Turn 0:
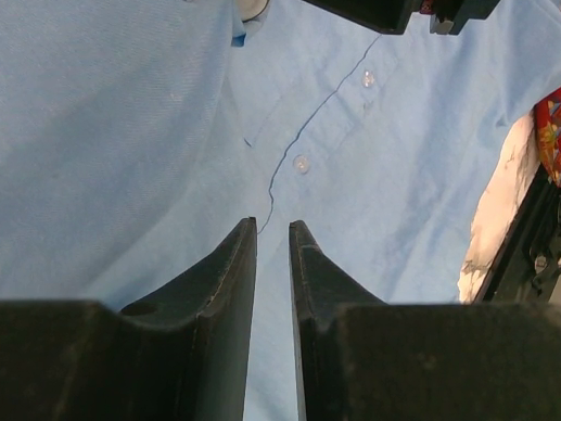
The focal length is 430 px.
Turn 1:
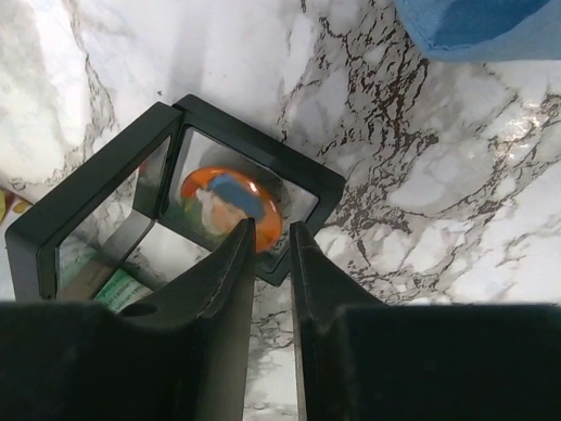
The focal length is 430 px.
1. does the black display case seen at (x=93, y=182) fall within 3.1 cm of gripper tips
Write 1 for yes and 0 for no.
0
